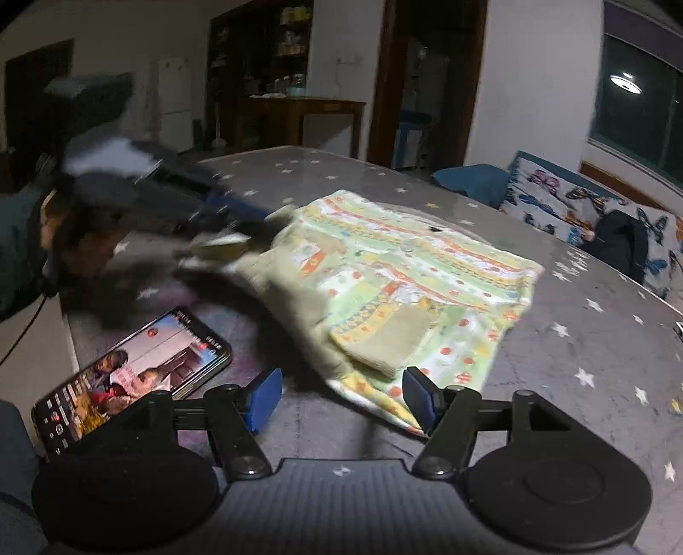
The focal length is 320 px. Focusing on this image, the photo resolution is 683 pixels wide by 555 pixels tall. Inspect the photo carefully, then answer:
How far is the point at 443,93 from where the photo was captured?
3.208 metres

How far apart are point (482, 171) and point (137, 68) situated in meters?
3.376

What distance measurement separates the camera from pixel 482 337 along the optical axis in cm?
24.4

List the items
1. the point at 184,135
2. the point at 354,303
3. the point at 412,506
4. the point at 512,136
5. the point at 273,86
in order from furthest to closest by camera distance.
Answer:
1. the point at 184,135
2. the point at 273,86
3. the point at 512,136
4. the point at 354,303
5. the point at 412,506

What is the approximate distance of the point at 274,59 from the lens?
2418mm

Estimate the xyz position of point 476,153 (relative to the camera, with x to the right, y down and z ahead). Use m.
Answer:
(0.887, -0.949, 1.844)

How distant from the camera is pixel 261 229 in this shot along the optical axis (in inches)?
7.26

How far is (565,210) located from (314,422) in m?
1.761

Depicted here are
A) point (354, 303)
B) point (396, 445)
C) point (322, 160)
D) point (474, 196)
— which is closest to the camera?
point (396, 445)

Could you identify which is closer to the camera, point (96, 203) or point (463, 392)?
point (463, 392)

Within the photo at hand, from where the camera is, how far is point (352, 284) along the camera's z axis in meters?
0.269

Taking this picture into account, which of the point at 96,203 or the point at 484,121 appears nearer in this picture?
the point at 96,203

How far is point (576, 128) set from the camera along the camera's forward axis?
1.318 meters

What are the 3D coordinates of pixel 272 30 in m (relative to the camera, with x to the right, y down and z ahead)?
(-0.764, -2.760, 2.352)

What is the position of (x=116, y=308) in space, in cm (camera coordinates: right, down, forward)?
(-21.5, 1.4, 23.8)

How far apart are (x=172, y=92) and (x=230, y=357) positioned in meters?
3.575

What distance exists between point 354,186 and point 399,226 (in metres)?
0.173

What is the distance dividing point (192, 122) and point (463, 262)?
3620mm

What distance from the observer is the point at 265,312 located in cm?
26.1

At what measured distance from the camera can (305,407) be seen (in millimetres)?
193

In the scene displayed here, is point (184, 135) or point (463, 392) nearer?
point (463, 392)

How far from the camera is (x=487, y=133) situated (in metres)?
1.722

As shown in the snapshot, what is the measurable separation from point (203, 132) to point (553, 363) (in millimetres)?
3863
